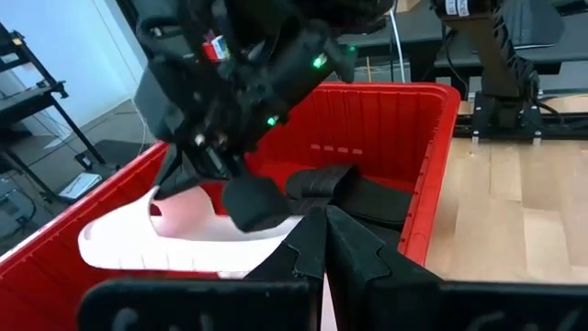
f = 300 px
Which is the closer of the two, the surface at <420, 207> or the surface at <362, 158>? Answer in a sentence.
The surface at <420, 207> is closer to the camera.
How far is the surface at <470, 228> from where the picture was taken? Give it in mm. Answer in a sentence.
That's 489 mm.
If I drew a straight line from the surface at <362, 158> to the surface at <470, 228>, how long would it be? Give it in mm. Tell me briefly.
About 233 mm, straight-line.
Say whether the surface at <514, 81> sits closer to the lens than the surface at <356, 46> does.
Yes.
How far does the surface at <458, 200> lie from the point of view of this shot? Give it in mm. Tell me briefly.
Roughly 542 mm.
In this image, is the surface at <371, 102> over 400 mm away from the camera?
Yes.
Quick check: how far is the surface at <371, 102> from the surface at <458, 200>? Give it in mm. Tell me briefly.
Somewhere around 241 mm.
